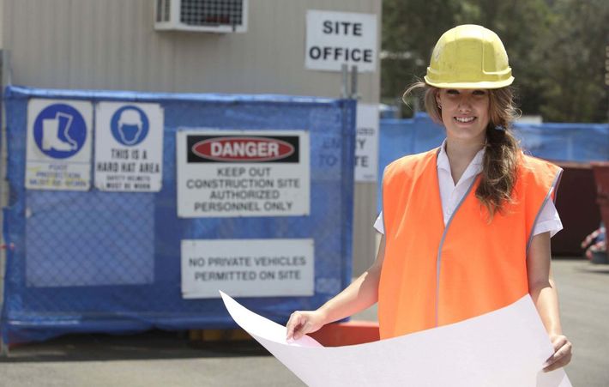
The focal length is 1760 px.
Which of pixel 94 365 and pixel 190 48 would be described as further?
pixel 190 48

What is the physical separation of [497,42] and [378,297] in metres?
0.89

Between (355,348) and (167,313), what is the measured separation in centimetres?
925

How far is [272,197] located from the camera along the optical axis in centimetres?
1367

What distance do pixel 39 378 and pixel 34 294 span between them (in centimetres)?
157

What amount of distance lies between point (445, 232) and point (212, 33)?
1192 centimetres

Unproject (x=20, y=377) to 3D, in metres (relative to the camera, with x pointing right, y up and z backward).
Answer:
(-1.94, -1.26, -12.01)

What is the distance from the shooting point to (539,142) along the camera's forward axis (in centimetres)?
3360

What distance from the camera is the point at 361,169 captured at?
18.5 meters

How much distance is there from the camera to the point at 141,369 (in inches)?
497

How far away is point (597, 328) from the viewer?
15.8 metres

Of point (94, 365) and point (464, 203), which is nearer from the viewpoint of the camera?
point (464, 203)

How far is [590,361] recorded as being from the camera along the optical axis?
13.3 metres

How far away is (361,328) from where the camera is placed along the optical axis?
44.6 feet

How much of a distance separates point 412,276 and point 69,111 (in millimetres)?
8544

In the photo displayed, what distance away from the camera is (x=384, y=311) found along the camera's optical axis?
524 cm

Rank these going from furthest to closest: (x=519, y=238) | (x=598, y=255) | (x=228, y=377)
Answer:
(x=598, y=255) → (x=228, y=377) → (x=519, y=238)

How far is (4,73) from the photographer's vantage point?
13408mm

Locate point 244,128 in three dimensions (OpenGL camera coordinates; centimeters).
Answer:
(-47, 50, -1363)

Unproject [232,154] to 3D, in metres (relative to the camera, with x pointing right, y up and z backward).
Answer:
(-0.56, 0.30, -13.56)

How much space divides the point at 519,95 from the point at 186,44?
11129 mm

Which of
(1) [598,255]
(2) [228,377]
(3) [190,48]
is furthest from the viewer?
(1) [598,255]
